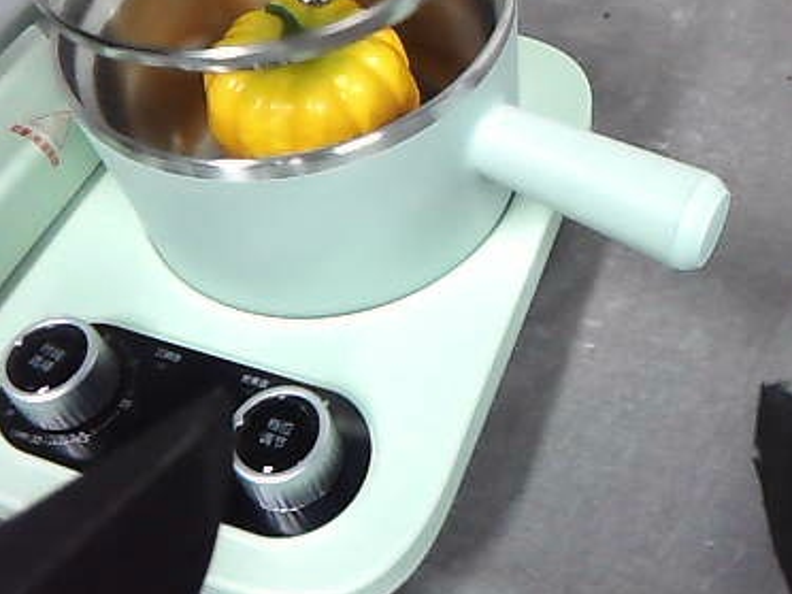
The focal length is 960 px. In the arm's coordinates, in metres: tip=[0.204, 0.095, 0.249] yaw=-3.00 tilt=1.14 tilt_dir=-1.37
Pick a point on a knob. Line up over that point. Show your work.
Knob: at (60, 373)
Spot straight below the gripper: below the picture
Error right in the picture: about -0.158 m
Error up in the picture: about 0.108 m
Picture right, in the arm's axes = (cos(yaw), sin(yaw)) = (cos(-3.00), sin(-3.00)) = (-0.990, -0.141)
Picture up, in the arm's axes = (-sin(yaw), cos(yaw)) = (0.141, -0.990)
Move = error right * picture right + error up * picture up = -0.158 * (-0.990, -0.141) + 0.108 * (0.141, -0.990) = (0.172, -0.085) m
Target = tip + move = (0.204, 0.095) + (0.172, -0.085) = (0.376, 0.010) m
Distance to move = sqrt(0.172^2 + (-0.085)^2) = 0.192 m
Lined up before the move (within 0.02 m)? 0.192 >= 0.02, so no
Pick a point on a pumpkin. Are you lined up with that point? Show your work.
Pumpkin: at (316, 103)
Spot straight below the gripper: below the picture
Error right in the picture: about -0.079 m
Error up in the picture: about 0.201 m
Picture right, in the arm's axes = (cos(yaw), sin(yaw)) = (cos(-3.00), sin(-3.00)) = (-0.990, -0.141)
Picture up, in the arm's axes = (-sin(yaw), cos(yaw)) = (0.141, -0.990)
Move = error right * picture right + error up * picture up = -0.079 * (-0.990, -0.141) + 0.201 * (0.141, -0.990) = (0.107, -0.188) m
Target = tip + move = (0.204, 0.095) + (0.107, -0.188) = (0.311, -0.093) m
Distance to move = sqrt(0.107^2 + (-0.188)^2) = 0.216 m
Lined up (within 0.02 m)? 0.216 >= 0.02, so no
